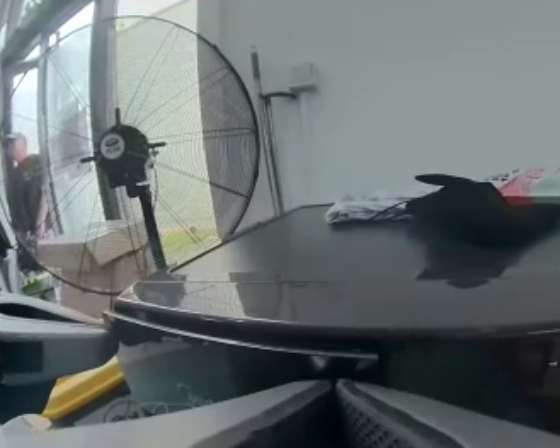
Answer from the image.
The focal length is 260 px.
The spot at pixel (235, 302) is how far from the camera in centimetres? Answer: around 14.8cm
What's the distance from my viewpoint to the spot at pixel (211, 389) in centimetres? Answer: around 13.7cm
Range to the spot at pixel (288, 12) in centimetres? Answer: around 81.8cm
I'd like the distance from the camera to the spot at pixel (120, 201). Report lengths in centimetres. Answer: around 162.6cm
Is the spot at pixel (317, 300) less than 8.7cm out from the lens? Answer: no
